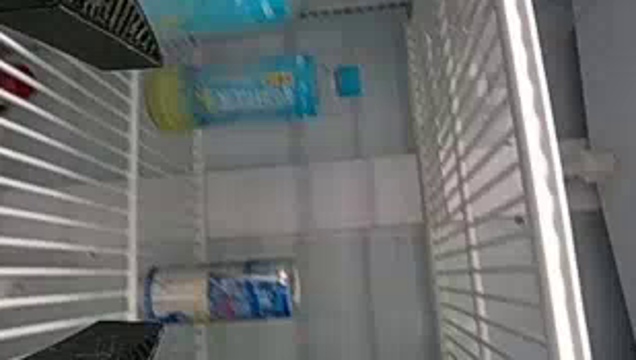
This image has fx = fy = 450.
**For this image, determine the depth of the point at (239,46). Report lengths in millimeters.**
Roughly 604mm from the viewpoint.

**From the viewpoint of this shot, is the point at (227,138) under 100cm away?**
yes

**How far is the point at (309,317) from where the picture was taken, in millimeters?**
It's roughly 524mm from the lens.

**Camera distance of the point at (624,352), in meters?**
That's 0.467m.

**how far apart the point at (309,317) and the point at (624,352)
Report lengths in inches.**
13.6in or so.

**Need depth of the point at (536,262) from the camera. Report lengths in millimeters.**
It's about 187mm away.

